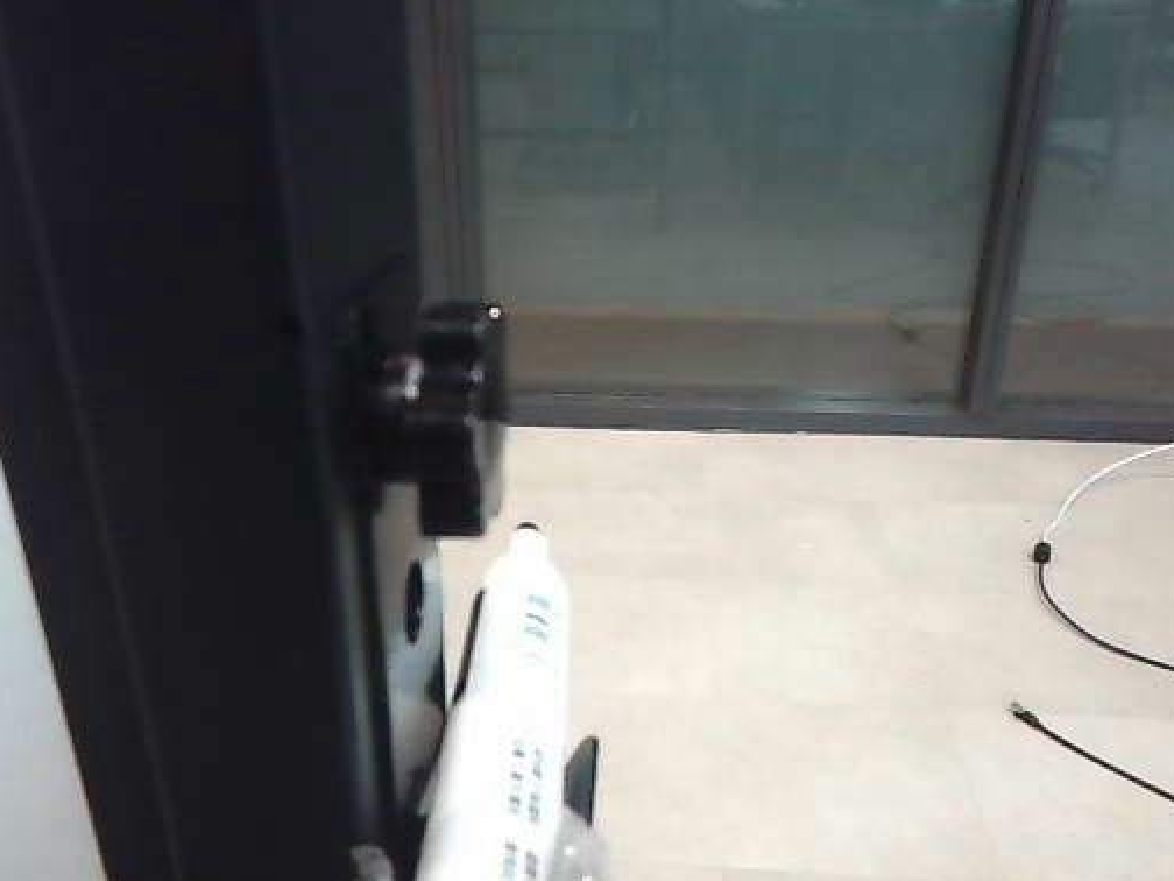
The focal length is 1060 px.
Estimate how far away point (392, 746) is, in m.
0.102
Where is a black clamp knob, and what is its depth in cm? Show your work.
Pixel: (443, 395)
Edges: (443, 304), (443, 534)
Apparent size = 534 - 304 = 230 px
Real size ≈ 2.1 cm
Depth = focal length × real size / apparent size = 1060 × 2.1 / 230 = 9.7 cm
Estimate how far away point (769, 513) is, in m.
1.893
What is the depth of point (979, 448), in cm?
215.0
